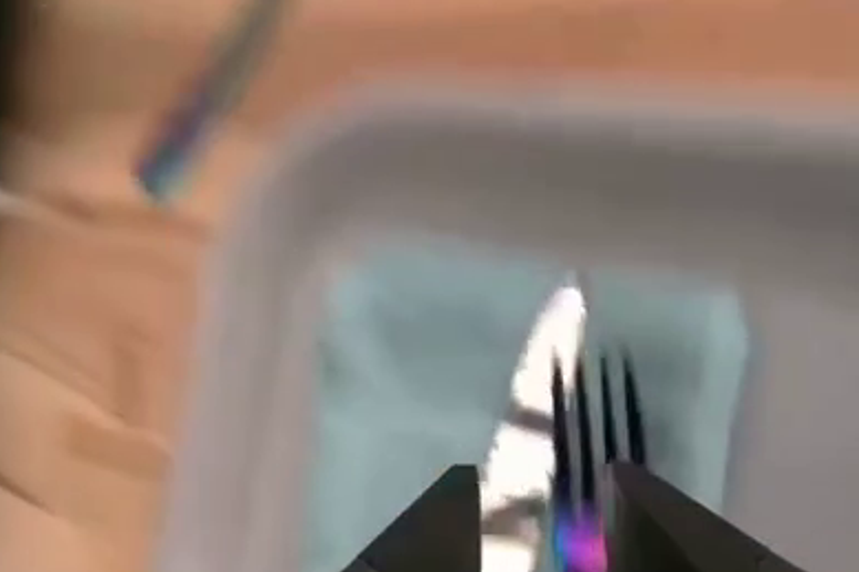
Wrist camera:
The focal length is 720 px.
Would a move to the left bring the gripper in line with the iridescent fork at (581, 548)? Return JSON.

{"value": false}

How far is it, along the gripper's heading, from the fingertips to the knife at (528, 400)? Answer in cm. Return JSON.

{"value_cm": 8.1}

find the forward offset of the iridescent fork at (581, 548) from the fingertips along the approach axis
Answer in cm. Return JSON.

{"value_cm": 6.1}

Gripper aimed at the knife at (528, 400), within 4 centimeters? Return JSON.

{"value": true}

